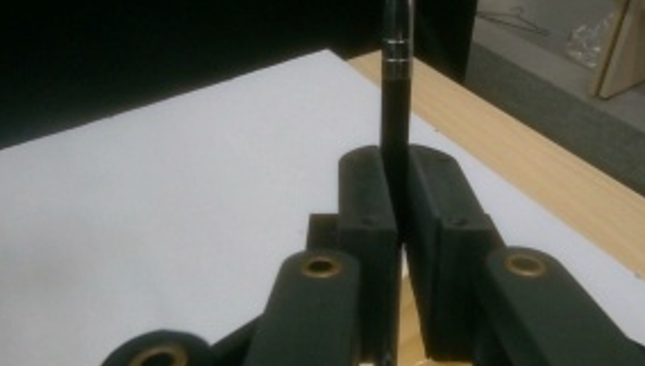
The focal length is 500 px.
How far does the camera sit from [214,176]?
41.3cm

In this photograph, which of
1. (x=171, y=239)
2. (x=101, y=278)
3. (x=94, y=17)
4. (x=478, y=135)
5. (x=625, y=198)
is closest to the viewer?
(x=101, y=278)

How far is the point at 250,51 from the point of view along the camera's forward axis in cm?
77.8

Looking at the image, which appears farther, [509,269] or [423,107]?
[423,107]

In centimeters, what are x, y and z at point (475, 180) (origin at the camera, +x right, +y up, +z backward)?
(12.3, 0.2, -39.1)

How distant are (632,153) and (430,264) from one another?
5.457 ft

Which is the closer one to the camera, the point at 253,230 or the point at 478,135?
the point at 253,230

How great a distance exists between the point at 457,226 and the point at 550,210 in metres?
0.349

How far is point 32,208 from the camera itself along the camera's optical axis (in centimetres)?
39.5

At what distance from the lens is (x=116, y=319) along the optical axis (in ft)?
1.038

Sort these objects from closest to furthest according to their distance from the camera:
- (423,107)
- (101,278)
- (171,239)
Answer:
(101,278)
(171,239)
(423,107)

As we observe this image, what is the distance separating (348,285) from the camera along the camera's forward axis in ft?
0.220

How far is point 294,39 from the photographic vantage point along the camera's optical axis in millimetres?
828

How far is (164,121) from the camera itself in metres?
0.474

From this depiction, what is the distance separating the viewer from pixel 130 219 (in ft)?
1.251

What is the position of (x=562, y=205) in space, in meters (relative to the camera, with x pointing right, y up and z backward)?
(0.193, -0.018, -0.389)

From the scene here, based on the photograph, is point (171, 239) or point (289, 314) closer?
point (289, 314)

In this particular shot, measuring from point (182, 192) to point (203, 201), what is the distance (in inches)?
0.88

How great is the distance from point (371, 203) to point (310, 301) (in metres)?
0.024

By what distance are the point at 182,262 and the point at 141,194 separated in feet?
0.277

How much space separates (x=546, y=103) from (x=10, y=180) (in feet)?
5.387

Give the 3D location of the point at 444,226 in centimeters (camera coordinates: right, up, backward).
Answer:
(1.9, -0.7, -7.6)

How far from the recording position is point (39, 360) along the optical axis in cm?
29.9
